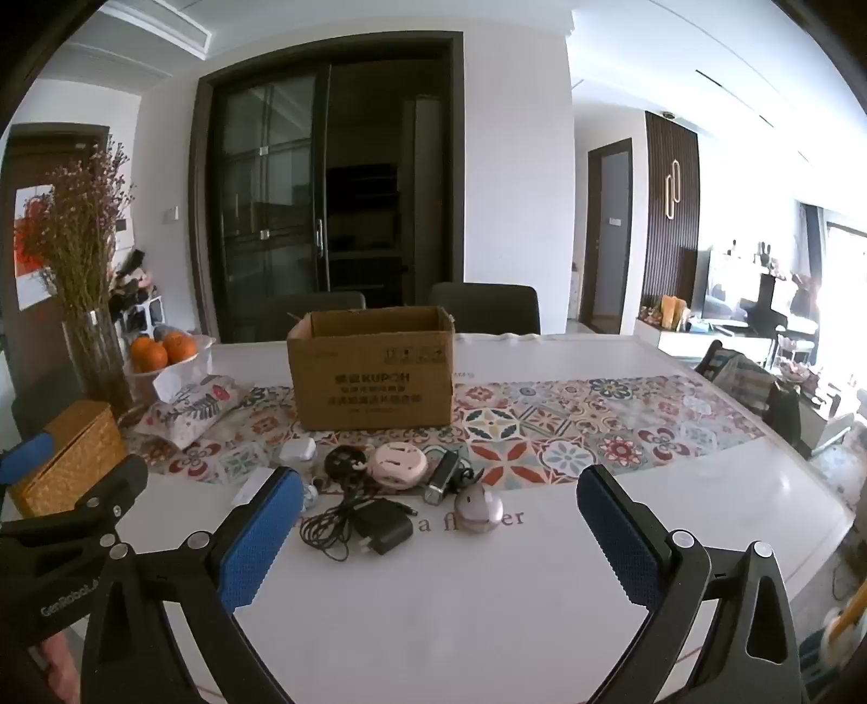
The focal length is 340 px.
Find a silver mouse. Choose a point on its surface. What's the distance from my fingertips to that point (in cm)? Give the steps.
Where the fingertips would meet: pixel (441, 465), depth ≈ 12.9 cm
Silver mouse: pixel (477, 504), depth ≈ 32.2 cm
Forward = object depth − fingertip depth = 32.2 − 12.9 = 19.3 cm
Right of the fingertips ≈ 3.8 cm
Down from the fingertips ≈ 9.8 cm
Straight-line distance = √(forward² + right² + down²) = √(19.3² + 3.8² + 9.8²) = 22.0 cm
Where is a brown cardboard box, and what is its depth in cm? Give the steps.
Position in the image: (366, 370)
Edges: (291, 373), (452, 364)
Apparent span = √((452 − 291)² + (373 − 364)²) = 161 px
Physical span ≈ 22.6 cm
Depth = focal length × physical span / apparent span = 340 × 22.6 / 161 = 47.7 cm
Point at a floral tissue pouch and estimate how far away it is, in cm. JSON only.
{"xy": [200, 404], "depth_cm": 45.1}
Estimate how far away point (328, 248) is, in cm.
166.2
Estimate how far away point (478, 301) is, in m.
1.07
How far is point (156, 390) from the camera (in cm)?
39.3
